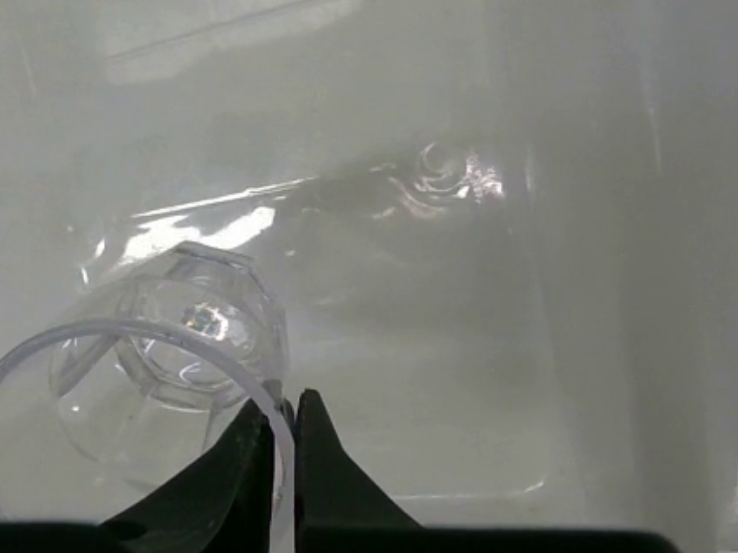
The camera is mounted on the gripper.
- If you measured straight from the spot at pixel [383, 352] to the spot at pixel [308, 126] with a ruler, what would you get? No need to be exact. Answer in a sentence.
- The segment joining the spot at pixel [383, 352] and the spot at pixel [308, 126] has a length of 8 centimeters.
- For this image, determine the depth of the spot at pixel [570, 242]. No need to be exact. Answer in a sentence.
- The camera sees the spot at pixel [570, 242] at a depth of 21 centimeters.
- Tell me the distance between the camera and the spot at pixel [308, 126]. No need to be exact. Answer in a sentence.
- Looking through the camera, the spot at pixel [308, 126] is about 22 centimeters away.
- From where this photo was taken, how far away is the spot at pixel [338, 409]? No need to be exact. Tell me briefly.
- The depth of the spot at pixel [338, 409] is 24 centimeters.
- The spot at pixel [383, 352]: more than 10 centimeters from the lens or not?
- Yep.
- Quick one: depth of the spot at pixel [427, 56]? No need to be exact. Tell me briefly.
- The spot at pixel [427, 56] sits 21 centimeters from the camera.
